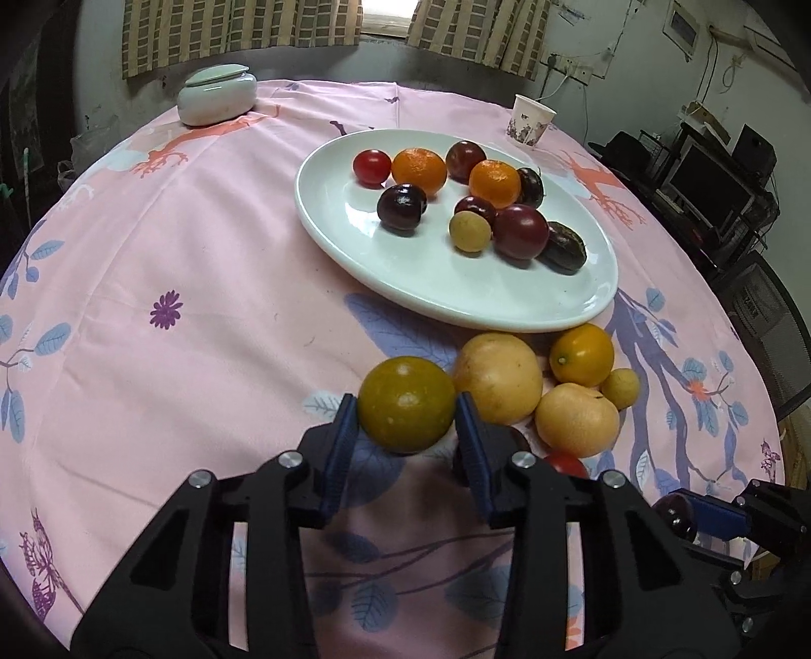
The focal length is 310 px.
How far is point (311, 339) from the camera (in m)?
0.154
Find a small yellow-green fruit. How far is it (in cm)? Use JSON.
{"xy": [621, 388], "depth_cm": 14.8}
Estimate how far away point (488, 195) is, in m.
0.243
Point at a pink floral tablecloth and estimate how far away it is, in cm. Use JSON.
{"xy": [203, 264], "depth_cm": 17.0}
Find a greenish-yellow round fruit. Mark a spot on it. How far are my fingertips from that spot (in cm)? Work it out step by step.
Where the fingertips would meet: at (405, 403), depth: about 13.1 cm
Greenish-yellow round fruit: at (407, 404), depth: about 10.7 cm
Forward = object depth - fingertip depth = 10.7 - 13.1 = -2.4 cm
Right of the fingertips: about 0.1 cm
Down from the fingertips: about -0.6 cm
Total distance = sqrt(forward^2 + right^2 + down^2) = sqrt((-2.4)^2 + 0.1^2 + (-0.6)^2) = 2.5 cm
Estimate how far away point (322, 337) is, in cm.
15.6
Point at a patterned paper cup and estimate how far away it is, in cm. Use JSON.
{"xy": [530, 120], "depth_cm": 38.5}
